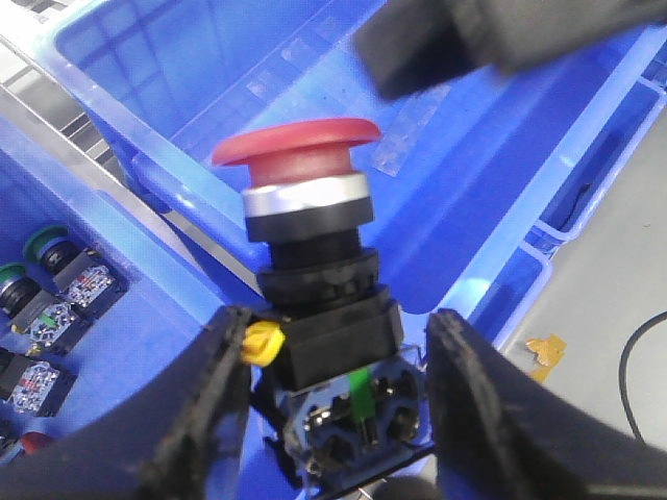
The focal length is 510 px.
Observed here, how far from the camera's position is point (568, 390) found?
117.1 cm

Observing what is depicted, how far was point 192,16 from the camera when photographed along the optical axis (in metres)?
0.418

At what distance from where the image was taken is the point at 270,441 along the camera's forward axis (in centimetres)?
12.0

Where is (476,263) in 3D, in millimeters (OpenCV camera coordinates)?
(76, 19, 272)

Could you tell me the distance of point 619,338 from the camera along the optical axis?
121.9 cm

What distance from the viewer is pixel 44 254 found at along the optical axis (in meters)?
0.405

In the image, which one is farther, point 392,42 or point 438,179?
point 438,179

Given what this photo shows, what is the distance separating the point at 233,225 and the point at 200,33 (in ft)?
0.767

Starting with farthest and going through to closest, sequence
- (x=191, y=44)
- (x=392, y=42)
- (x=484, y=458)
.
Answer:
1. (x=191, y=44)
2. (x=392, y=42)
3. (x=484, y=458)

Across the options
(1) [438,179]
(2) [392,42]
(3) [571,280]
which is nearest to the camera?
(2) [392,42]

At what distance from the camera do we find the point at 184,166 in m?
0.292

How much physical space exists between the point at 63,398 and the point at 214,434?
1.200 feet

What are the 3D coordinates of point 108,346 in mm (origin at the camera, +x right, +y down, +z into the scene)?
(-178, 95, 407)

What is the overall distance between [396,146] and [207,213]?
255mm

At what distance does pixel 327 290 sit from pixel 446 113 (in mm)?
443

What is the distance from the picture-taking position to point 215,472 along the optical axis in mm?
87

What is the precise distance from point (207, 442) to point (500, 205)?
0.428m

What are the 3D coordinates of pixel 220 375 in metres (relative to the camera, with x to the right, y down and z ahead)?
(-0.020, 0.026, 0.088)

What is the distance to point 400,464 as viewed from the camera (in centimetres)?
11.2

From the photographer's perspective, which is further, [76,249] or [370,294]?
[76,249]

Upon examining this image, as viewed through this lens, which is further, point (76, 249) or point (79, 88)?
point (76, 249)

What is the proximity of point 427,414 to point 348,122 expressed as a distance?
0.217ft

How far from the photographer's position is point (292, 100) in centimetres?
51.6
